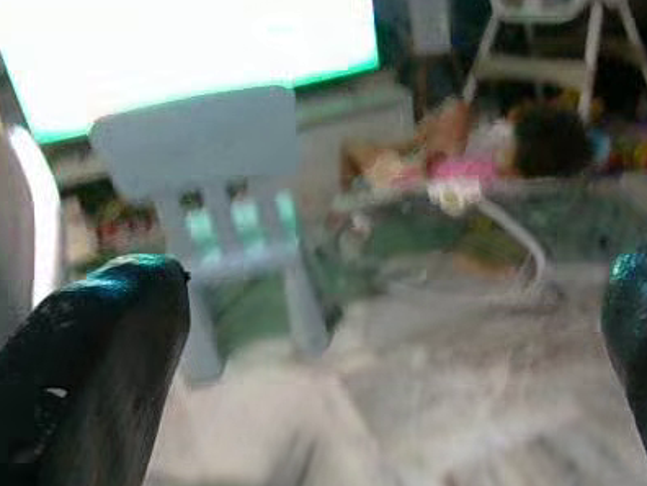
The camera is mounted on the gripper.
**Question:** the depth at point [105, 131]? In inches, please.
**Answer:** Depth: 45.1 in.

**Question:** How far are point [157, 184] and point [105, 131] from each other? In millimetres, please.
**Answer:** About 128 mm apart.

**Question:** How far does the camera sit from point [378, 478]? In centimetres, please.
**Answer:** About 112.6 cm from the camera.

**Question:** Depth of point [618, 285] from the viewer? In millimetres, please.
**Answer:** 99 mm, roughly.

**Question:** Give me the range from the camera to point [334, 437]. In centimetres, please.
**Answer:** Estimated at 122.9 cm.

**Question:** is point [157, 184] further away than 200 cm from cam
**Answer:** No.

